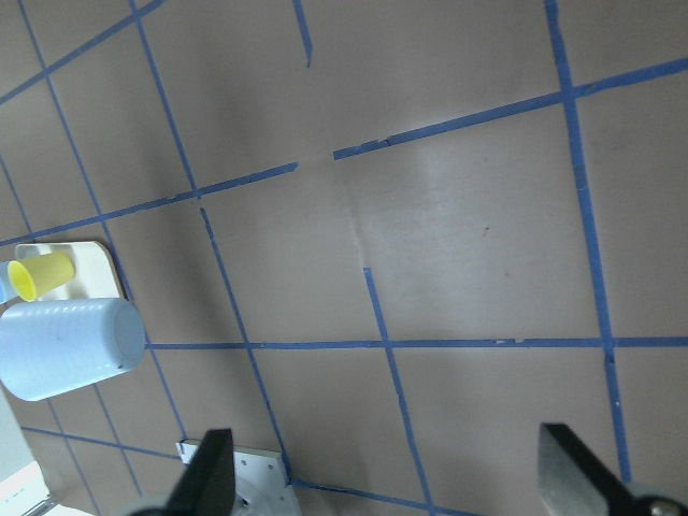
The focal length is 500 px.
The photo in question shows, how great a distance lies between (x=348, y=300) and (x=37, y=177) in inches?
25.28

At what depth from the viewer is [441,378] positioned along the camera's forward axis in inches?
23.47

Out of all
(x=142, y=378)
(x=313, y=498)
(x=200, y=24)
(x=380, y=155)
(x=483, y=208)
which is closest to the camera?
(x=483, y=208)

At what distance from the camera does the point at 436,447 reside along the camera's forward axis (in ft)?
2.08

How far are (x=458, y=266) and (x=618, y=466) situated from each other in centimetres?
26.6

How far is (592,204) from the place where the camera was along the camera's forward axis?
452 mm

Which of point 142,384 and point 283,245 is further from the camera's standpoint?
point 142,384

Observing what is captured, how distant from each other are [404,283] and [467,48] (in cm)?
25.5

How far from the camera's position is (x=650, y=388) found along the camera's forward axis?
18.85 inches

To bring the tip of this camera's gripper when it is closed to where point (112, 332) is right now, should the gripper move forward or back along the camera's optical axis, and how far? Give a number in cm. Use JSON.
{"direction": "forward", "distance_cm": 30.2}

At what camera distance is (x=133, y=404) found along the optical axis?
979mm

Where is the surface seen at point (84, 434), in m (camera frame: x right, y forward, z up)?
(-0.595, 1.132, -0.402)

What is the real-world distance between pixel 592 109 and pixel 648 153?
59 millimetres

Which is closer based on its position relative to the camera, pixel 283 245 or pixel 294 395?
pixel 283 245

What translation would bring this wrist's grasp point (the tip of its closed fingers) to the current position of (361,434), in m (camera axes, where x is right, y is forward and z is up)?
(0.010, 0.533, -0.187)

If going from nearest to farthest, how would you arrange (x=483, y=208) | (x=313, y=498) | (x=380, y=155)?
(x=483, y=208), (x=380, y=155), (x=313, y=498)

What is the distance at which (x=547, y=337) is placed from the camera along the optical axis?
1.685ft

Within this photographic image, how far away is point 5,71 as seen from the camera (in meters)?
0.83

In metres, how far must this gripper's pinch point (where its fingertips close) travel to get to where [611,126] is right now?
0.38

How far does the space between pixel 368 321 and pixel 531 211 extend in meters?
0.24

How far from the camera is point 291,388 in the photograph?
73.4cm

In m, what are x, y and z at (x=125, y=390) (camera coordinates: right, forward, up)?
(-0.433, 0.979, -0.260)

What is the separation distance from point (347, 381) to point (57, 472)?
1046 mm

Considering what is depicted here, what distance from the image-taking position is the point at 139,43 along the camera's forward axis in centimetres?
66.3

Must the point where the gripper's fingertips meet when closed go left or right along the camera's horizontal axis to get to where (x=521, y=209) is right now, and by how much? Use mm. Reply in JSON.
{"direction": "right", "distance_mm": 159}

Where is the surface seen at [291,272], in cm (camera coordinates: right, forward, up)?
(-7.2, 65.9, -1.9)

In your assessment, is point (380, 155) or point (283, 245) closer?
point (380, 155)
